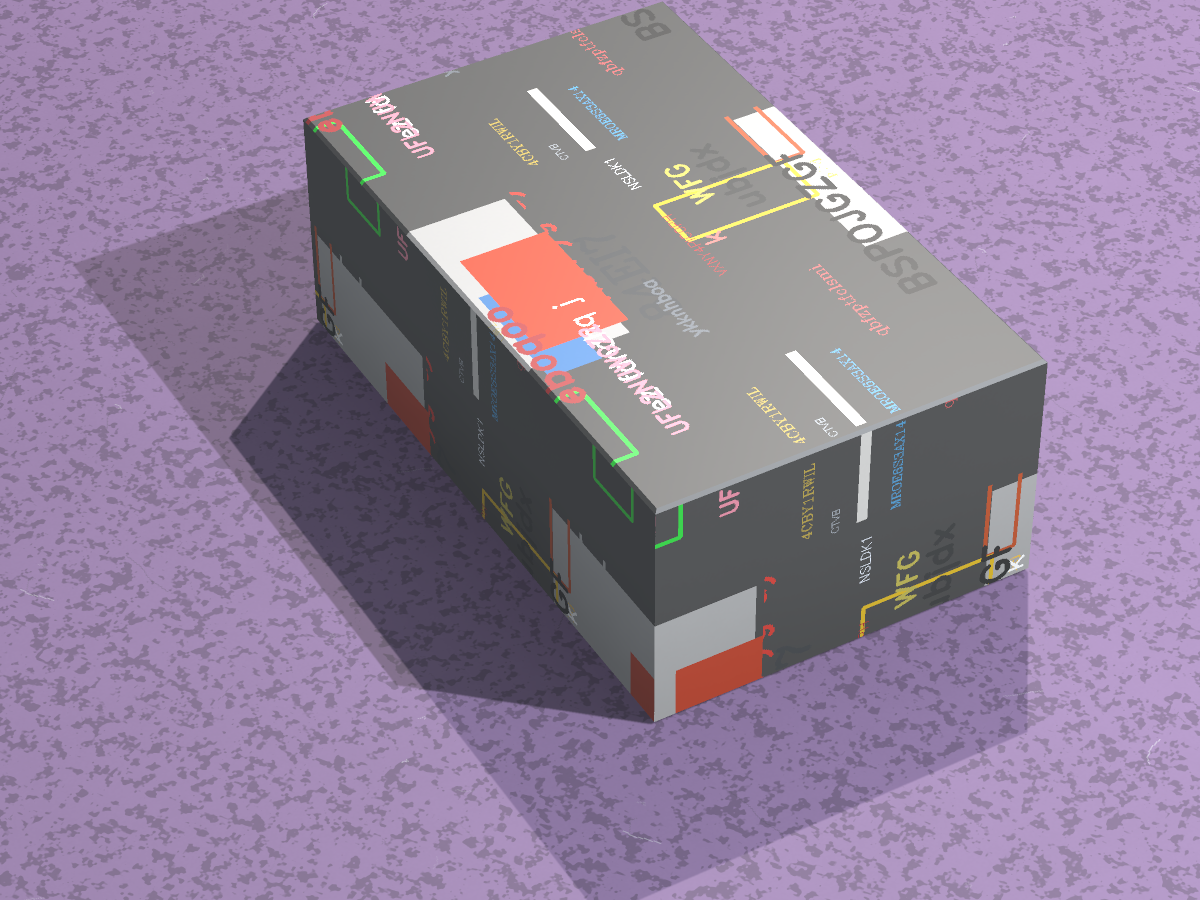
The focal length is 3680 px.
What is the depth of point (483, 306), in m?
0.828
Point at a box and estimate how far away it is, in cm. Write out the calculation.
Location: (673, 353)
Endpoints: (472, 504), (856, 183)
Size in pixels = √((856 − 472)² + (504 − 183)²) = 500 px
True size ≈ 11.8 cm
Depth = focal length × true size ÷ size in pixels = 3680 × 11.8 ÷ 500 = 86.8 cm
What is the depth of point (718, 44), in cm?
101.9
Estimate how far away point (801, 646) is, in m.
0.826
